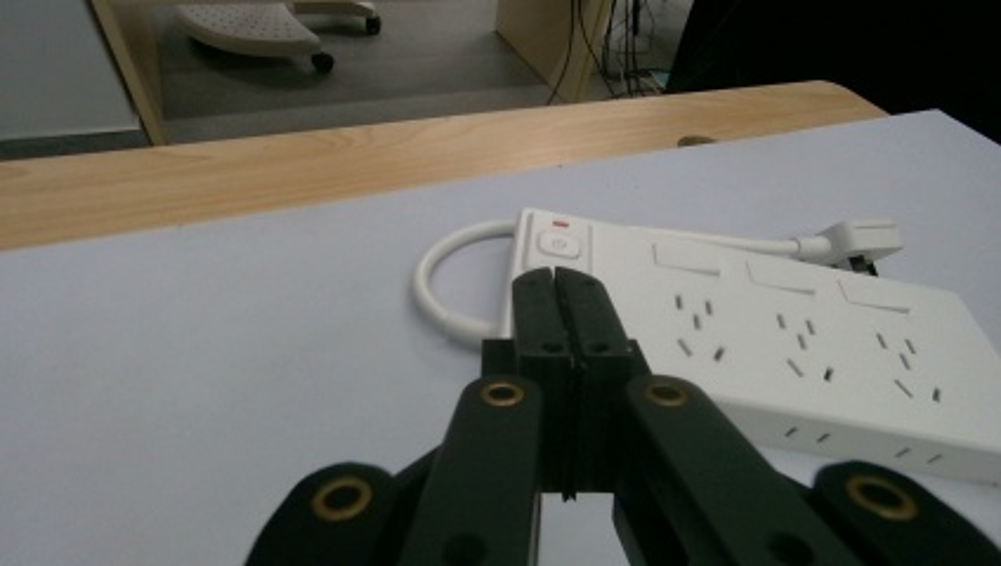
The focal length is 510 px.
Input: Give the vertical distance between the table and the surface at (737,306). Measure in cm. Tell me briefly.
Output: The surface at (737,306) is 2.6 centimetres above the table.
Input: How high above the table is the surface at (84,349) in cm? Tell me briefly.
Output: Measured up from the table, the surface at (84,349) is at 0.0 centimetres.
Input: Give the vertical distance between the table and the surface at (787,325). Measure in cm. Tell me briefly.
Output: The surface at (787,325) is 2.5 centimetres above the table.
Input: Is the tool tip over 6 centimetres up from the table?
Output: yes
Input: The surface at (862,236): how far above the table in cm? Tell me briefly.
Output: Measured up from the table, the surface at (862,236) is at 3.3 centimetres.
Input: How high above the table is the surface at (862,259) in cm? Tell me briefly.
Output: Measured up from the table, the surface at (862,259) is at 2.3 centimetres.
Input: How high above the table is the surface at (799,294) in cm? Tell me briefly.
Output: Measured up from the table, the surface at (799,294) is at 2.6 centimetres.
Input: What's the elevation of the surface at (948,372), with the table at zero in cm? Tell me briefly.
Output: The surface at (948,372) is 2.5 centimetres above the table.
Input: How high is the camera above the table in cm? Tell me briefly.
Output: The camera is 17.2 centimetres above the table.
